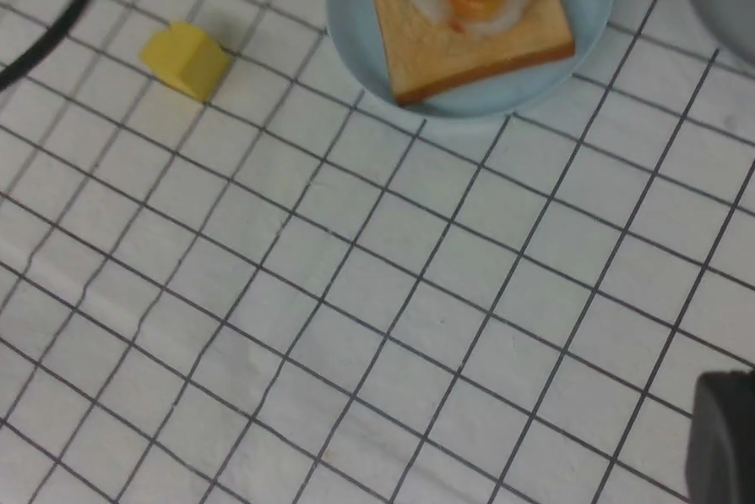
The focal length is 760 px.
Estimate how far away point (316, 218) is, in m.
0.496
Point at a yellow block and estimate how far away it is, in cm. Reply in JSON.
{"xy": [185, 58], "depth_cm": 50.8}
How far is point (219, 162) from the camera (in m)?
0.524
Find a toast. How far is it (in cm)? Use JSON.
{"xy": [441, 58], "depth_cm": 49.2}
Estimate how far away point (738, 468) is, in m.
0.088
